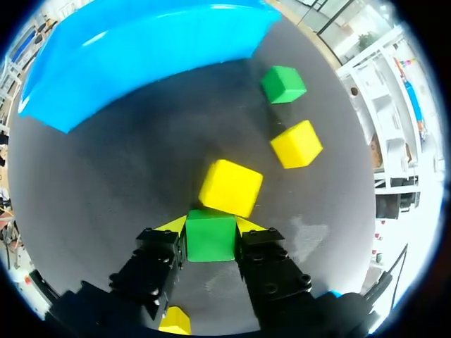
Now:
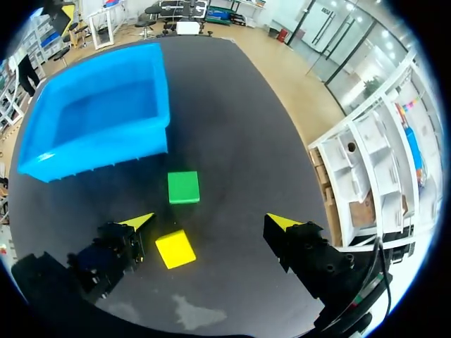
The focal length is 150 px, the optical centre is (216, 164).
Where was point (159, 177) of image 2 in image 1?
[250, 80]
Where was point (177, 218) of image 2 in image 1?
[281, 117]
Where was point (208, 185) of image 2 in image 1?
hidden
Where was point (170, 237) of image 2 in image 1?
[302, 124]
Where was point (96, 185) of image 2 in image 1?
[165, 98]
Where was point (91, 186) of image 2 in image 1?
[155, 102]
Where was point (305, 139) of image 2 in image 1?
hidden
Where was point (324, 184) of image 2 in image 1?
hidden
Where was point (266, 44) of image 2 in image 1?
out of view
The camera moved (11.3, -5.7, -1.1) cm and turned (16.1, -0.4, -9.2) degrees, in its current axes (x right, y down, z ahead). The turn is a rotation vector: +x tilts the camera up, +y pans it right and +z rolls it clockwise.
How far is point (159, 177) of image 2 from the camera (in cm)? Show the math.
In image 1: (250, 80)
Lens distortion: too large to triangulate
Depth ≈ 16.4 cm
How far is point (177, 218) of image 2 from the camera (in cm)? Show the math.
In image 1: (281, 117)
Lens distortion: too large to triangulate
Depth ≈ 15.1 cm
